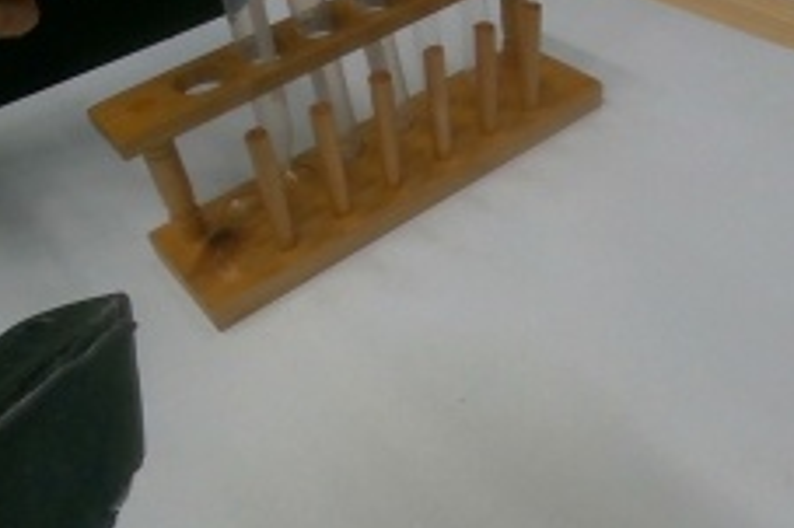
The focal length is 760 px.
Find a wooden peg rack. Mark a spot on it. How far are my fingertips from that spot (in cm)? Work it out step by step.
Where the fingertips would meet: at (482, 326), depth ≈ 11.2 cm
Wooden peg rack: at (246, 243), depth ≈ 34.5 cm
Forward = object depth − fingertip depth = 34.5 − 11.2 = 23.3 cm
Right of the fingertips ≈ -8.8 cm
Down from the fingertips ≈ -2.4 cm
Total distance = √(forward² + right² + down²) = √(23.3² + (-8.8)² + (-2.4)²) = 25.0 cm
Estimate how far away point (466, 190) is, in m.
0.380
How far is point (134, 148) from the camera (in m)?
0.292
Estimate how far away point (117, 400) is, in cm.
8.1
